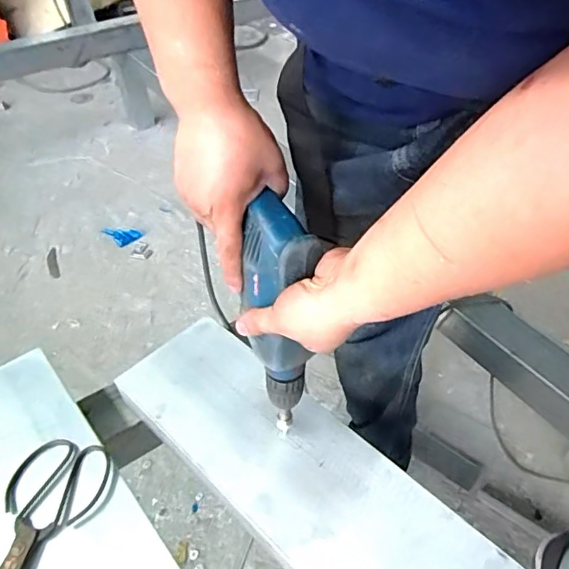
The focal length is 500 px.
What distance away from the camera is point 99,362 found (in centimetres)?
125.3

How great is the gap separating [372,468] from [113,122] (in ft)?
6.793

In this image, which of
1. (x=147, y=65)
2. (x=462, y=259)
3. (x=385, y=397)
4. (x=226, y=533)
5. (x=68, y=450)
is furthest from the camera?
(x=147, y=65)

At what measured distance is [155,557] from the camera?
0.488 m

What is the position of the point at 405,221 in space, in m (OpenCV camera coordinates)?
(0.068, -0.035, 0.281)

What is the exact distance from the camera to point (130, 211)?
1738 mm

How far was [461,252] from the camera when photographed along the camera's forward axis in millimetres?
253

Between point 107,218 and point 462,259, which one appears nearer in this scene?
point 462,259

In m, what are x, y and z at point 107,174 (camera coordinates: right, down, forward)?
(-0.646, -0.401, 1.911)

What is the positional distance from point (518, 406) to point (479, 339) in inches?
14.16

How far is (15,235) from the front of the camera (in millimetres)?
1645

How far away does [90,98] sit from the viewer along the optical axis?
7.859ft

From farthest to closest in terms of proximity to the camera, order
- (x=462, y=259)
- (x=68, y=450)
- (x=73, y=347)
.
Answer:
(x=73, y=347) → (x=68, y=450) → (x=462, y=259)

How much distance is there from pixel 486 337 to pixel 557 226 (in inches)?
26.74

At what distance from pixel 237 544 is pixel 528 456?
0.622m

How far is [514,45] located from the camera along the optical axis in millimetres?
216

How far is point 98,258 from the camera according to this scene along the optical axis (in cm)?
156.3

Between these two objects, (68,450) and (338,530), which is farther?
(68,450)

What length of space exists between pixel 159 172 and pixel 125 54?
0.399 meters

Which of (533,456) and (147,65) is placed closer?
(533,456)

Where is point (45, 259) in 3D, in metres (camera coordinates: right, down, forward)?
(-0.717, -0.072, 1.573)

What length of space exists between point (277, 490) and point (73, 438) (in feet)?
0.791

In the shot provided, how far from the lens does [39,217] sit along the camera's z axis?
67.34 inches
